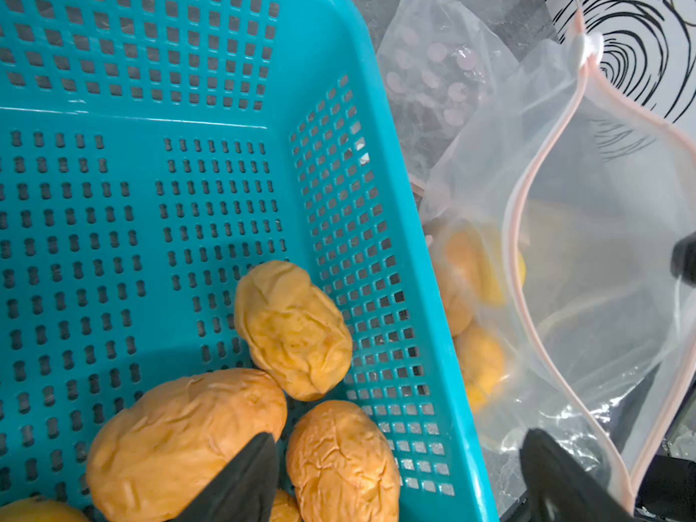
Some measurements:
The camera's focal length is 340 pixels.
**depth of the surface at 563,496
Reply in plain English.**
That's 6.5 cm.

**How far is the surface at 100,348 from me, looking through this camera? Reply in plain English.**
Depth: 21.3 cm.

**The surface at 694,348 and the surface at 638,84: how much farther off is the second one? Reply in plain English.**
That's about 40.7 cm.

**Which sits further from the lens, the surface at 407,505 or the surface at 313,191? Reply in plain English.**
That's the surface at 313,191.

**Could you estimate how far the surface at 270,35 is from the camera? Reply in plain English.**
I'd say 22.5 cm.

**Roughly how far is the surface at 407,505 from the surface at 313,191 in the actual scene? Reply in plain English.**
Looks like 21.0 cm.

